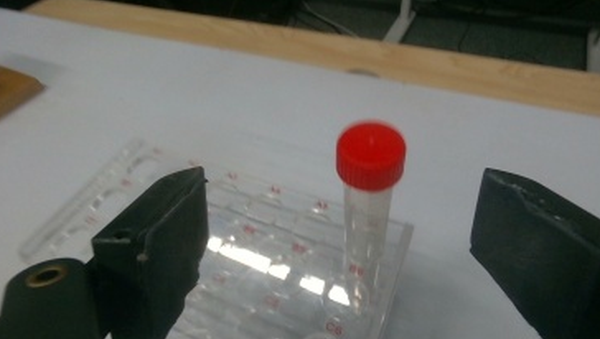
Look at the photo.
Between the surface at [459, 310] and the surface at [116, 320], which is nearer the lens?
surface at [116, 320]
Need to know the nearer one: the surface at [564, 35] or the surface at [485, 99].
surface at [485, 99]
The surface at [440, 325] nearer to the lens than the surface at [567, 318]?
no
